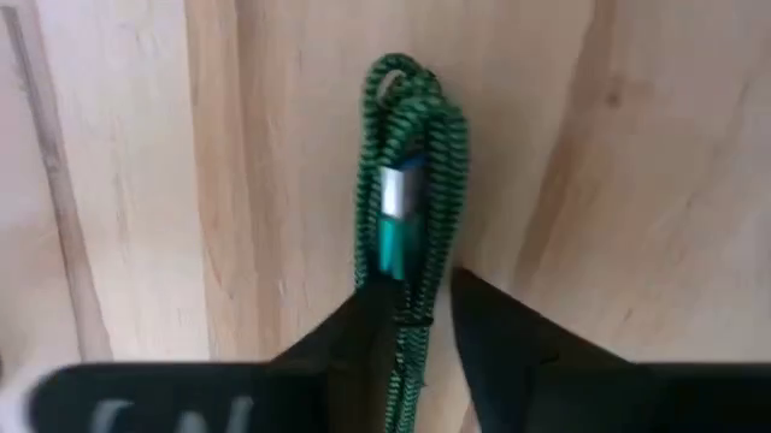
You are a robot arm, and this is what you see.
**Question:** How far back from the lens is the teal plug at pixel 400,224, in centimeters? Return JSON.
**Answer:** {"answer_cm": 9}

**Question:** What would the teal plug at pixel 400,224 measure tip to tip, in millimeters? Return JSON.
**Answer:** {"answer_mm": 28}

